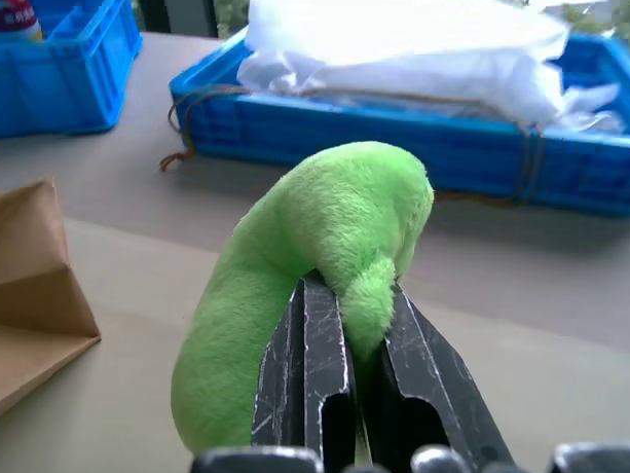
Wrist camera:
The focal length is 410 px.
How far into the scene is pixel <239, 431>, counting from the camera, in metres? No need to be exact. 0.09 metres
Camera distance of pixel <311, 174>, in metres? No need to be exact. 0.10 metres
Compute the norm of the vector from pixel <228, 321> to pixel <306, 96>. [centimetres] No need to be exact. 30 centimetres
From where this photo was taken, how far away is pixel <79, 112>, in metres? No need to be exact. 0.43 metres
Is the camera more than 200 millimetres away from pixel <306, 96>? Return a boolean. true
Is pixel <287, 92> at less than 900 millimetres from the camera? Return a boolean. true
